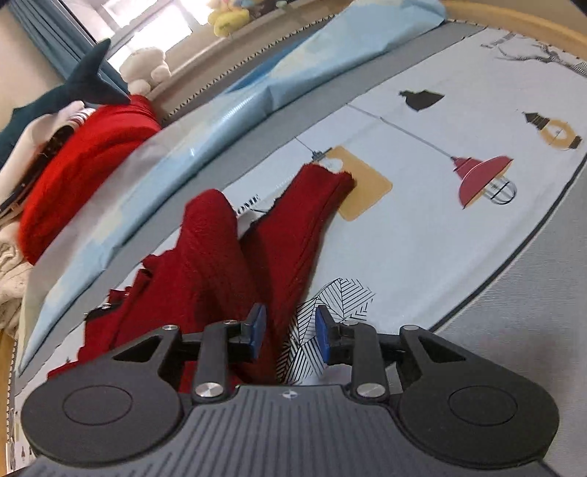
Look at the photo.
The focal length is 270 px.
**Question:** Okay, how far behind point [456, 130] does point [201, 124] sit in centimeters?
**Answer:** 33.1 centimeters

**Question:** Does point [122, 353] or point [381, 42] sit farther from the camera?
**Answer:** Point [381, 42]

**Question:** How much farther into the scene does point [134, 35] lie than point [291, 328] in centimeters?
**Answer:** 100.9 centimeters

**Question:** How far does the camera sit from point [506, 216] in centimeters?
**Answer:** 17.7 centimeters

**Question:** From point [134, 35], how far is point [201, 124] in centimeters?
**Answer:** 157.7 centimeters

